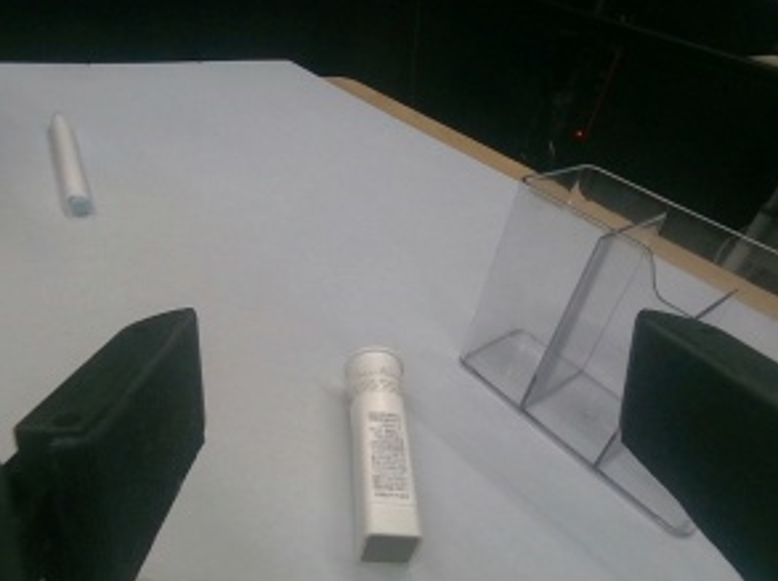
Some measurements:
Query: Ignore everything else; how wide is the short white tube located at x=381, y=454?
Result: 2.1 cm
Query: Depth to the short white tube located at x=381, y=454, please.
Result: 21.0 cm
